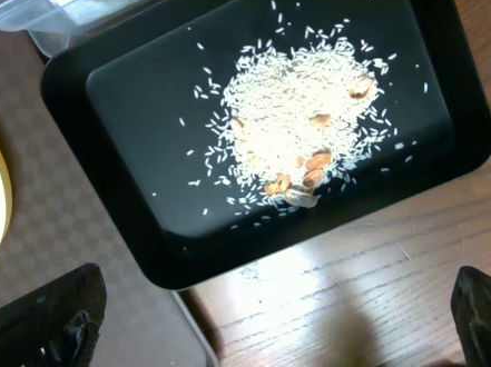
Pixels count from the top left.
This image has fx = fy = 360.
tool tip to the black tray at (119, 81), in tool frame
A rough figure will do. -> It's 12 centimetres left, 1 centimetre up and 20 centimetres forward.
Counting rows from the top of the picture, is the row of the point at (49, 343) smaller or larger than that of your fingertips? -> The row number is larger for the point at (49, 343).
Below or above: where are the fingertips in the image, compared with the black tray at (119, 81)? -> In the image, the fingertips are below the black tray at (119, 81).
